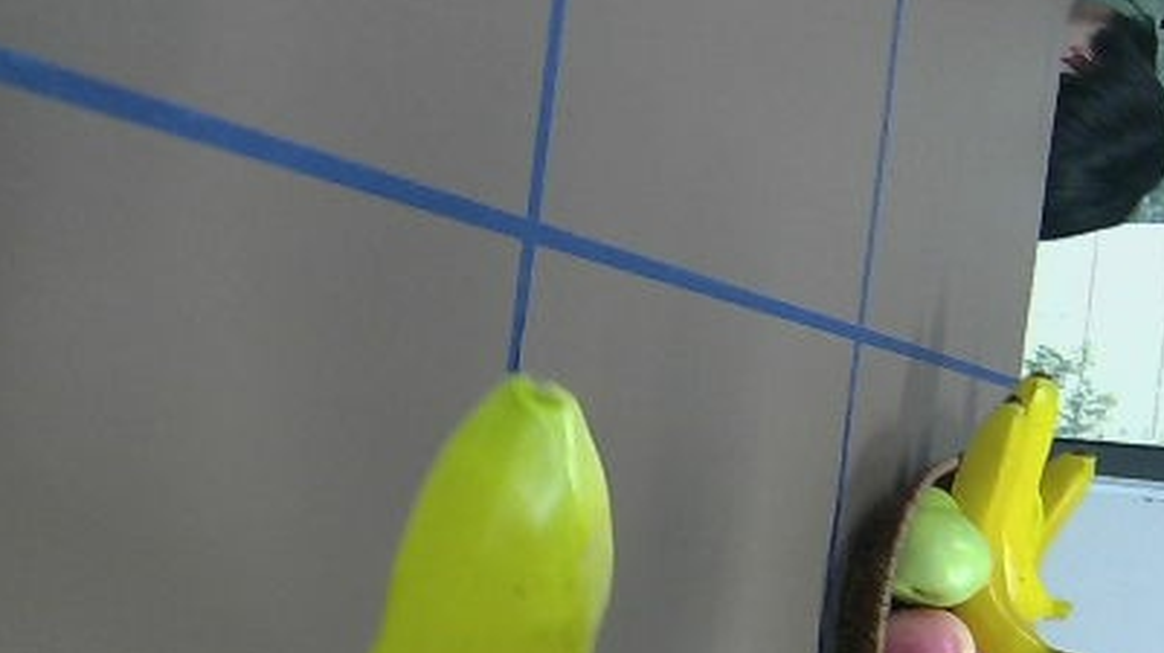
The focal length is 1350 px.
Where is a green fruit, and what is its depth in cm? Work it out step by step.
Location: (944, 561)
Opposite edges: (943, 491), (943, 605)
Apparent size = 605 - 491 = 114 px
Physical size ≈ 7.8 cm
Distance from the camera = focal length * physical size / apparent size = 1350 * 7.8 / 114 = 92.4 cm
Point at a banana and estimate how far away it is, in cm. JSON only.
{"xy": [1002, 468], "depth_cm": 93.0}
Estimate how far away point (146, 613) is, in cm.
44.6
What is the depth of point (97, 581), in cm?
42.8
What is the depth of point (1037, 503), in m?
1.00
